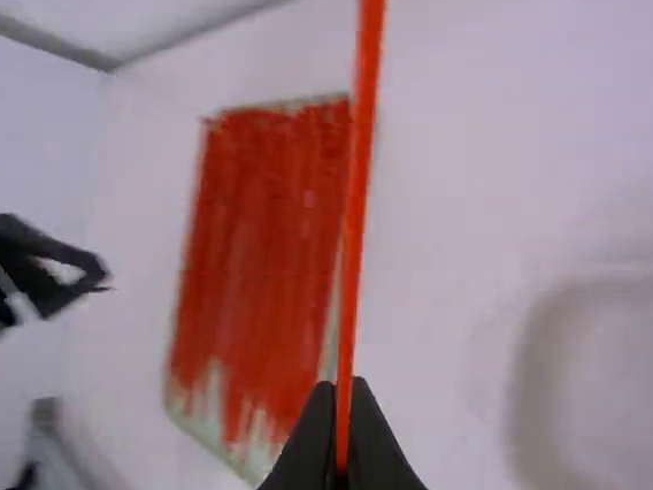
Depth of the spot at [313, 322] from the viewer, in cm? 40.0 centimetres
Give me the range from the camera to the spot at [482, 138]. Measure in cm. 31.7 centimetres
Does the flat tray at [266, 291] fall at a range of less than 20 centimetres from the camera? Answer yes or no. no
